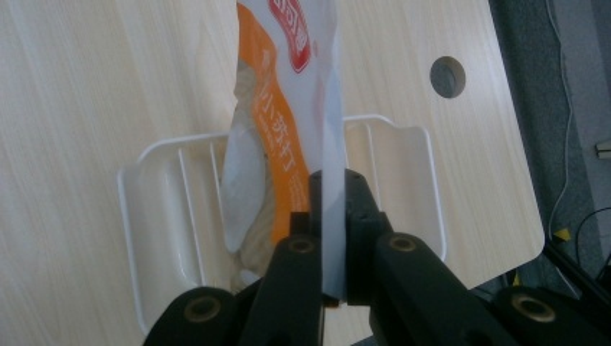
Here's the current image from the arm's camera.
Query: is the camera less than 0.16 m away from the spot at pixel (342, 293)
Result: yes
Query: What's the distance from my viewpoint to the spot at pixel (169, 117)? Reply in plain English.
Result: From where the picture was taken, the spot at pixel (169, 117) is about 0.290 m away.
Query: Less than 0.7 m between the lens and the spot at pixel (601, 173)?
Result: no
